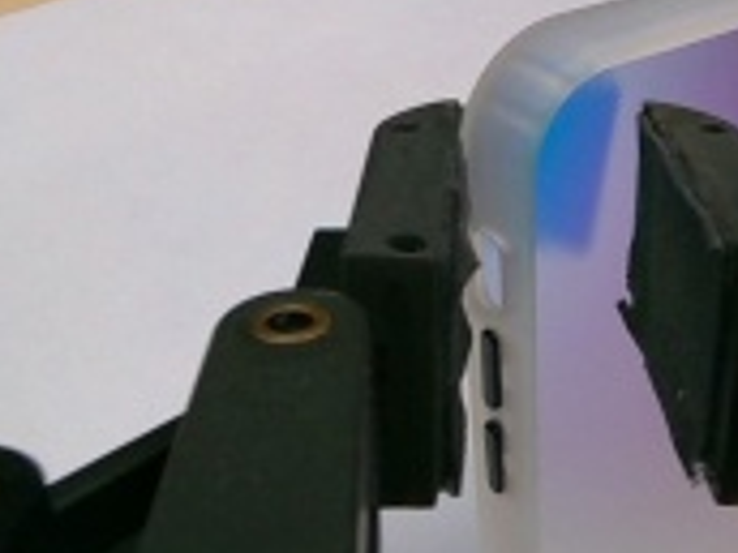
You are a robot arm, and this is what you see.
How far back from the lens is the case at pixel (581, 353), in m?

about 0.124 meters

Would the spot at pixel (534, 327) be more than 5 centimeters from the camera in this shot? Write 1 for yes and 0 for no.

1

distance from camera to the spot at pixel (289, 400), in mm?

about 66 millimeters

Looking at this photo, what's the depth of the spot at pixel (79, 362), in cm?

about 29.2 centimeters

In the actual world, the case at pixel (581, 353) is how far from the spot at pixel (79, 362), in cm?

about 20.2 centimeters

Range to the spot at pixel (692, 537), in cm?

about 15.6 centimeters

